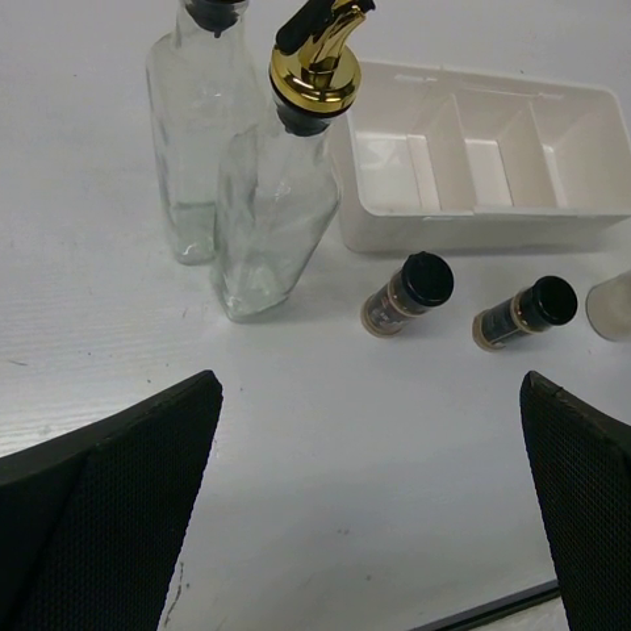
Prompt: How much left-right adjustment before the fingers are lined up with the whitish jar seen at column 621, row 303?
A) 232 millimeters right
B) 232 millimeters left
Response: A) 232 millimeters right

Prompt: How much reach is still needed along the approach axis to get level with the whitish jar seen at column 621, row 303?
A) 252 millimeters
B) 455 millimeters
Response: A) 252 millimeters

